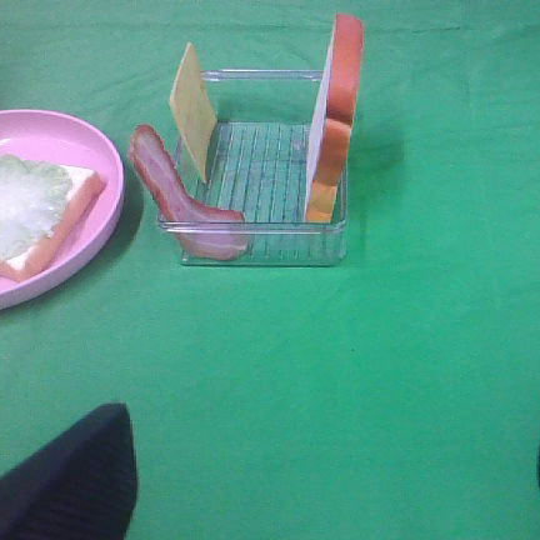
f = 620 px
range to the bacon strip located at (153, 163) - 42.6 cm
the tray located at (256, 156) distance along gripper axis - 44.3 cm
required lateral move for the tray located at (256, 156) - Left
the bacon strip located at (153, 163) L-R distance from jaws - 11.3 cm to the left
